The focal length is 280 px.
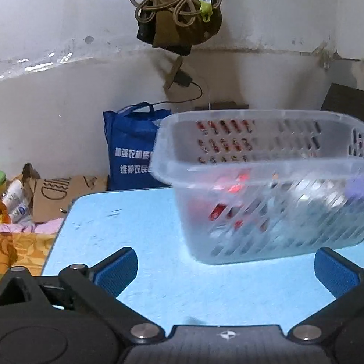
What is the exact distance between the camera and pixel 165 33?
751mm

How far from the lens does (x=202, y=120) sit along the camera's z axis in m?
0.372

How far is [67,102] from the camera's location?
3.100 ft

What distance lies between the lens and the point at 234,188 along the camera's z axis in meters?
0.237

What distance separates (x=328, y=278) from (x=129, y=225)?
0.295m

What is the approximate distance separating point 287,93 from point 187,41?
2.107 feet

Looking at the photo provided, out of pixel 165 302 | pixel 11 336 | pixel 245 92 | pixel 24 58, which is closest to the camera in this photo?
pixel 11 336

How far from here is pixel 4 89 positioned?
0.837 meters

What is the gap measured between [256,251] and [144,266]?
125 mm

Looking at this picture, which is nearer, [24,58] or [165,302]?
[165,302]

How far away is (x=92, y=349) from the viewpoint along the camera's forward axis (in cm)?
5.4

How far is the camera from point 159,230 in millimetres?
356

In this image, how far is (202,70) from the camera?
3.458ft

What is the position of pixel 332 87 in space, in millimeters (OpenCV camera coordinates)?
(762, -505, 1204)

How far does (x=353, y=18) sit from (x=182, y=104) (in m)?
0.971

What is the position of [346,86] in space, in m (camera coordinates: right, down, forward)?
(0.798, -0.488, 1.124)

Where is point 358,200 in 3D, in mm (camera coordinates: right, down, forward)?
(192, 19, 256)

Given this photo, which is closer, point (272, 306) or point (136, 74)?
point (272, 306)

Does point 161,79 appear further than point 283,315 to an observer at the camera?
Yes

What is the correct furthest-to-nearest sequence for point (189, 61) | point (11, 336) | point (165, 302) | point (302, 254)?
point (189, 61) → point (302, 254) → point (165, 302) → point (11, 336)

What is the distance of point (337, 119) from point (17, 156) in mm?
1077

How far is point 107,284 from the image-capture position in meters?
0.102

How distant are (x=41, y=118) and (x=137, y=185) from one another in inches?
18.03
